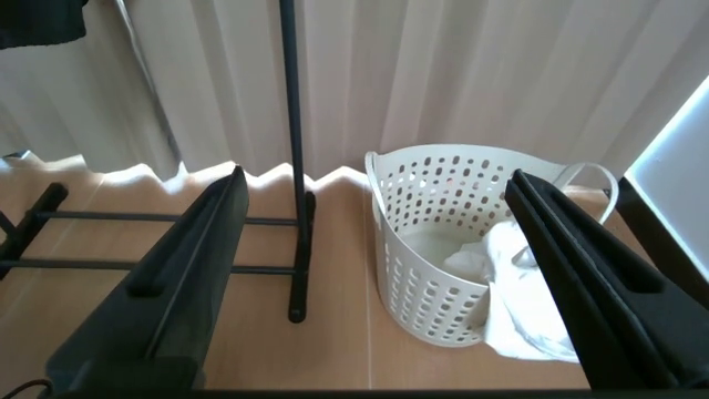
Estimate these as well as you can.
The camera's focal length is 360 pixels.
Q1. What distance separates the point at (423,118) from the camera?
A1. 102.2 cm

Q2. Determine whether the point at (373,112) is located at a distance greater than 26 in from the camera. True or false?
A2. true

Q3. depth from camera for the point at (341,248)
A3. 100.2 cm

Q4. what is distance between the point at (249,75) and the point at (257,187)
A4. 37.1 cm

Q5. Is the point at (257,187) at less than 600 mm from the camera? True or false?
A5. false

